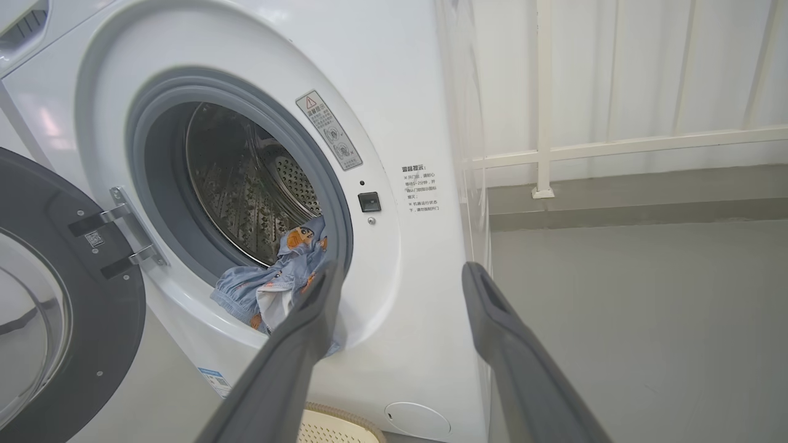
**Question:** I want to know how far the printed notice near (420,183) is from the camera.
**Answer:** 27.7 cm

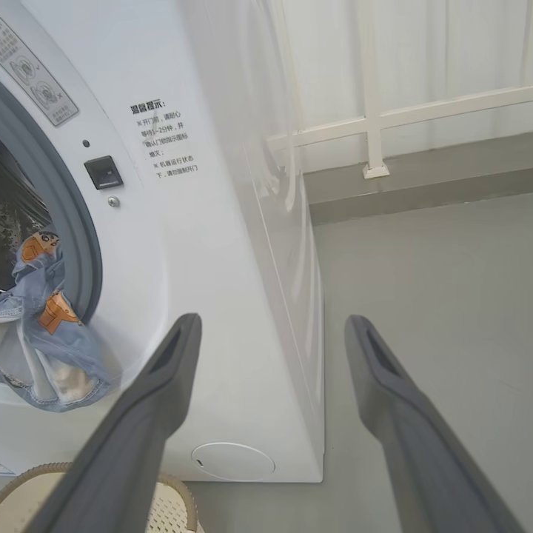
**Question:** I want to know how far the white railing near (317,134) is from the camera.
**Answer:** 105.2 cm

